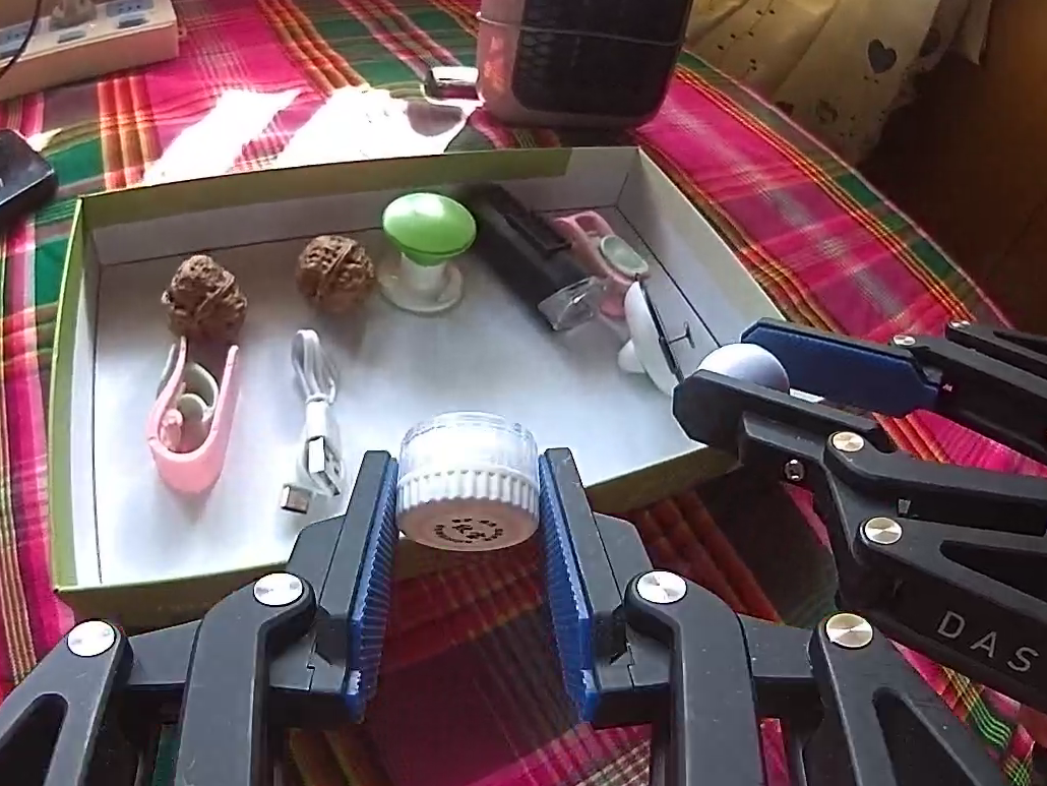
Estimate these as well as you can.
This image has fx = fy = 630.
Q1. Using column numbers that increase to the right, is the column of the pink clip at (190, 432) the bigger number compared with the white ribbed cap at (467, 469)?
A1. no

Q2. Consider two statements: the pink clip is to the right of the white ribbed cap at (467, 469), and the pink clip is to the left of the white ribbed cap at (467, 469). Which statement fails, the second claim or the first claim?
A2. the first claim

